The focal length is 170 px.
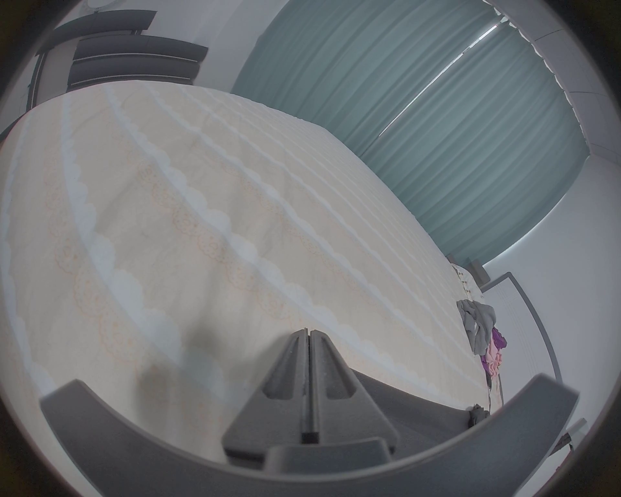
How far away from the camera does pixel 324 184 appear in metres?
0.291

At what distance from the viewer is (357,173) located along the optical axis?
607mm

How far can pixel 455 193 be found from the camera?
114.4cm

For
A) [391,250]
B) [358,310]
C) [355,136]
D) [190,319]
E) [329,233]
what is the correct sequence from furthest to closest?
[355,136]
[391,250]
[329,233]
[358,310]
[190,319]

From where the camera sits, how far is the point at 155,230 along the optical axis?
8.2cm

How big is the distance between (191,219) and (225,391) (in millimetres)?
109

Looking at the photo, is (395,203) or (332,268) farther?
(395,203)

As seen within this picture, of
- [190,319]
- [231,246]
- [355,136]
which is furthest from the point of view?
[355,136]

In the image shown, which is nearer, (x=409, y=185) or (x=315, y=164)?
(x=315, y=164)

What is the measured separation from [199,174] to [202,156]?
34 mm

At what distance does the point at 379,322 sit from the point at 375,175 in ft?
3.402

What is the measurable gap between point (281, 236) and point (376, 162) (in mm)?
1485

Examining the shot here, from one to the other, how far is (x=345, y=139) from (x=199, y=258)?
1.570m

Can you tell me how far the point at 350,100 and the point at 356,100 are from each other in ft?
0.170

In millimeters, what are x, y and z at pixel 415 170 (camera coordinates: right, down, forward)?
(896, -665, 1203)

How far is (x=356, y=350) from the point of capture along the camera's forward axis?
127 mm

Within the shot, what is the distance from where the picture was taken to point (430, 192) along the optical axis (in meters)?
1.236

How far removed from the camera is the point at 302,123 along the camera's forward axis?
0.684 m

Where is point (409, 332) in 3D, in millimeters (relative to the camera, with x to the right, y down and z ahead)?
(136, 112, 193)

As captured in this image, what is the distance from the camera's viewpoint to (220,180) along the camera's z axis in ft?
0.463

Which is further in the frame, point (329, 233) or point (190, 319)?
point (329, 233)

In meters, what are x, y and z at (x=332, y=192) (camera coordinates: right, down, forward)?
(0.040, -0.102, 0.291)

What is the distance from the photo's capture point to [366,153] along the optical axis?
50.56 inches
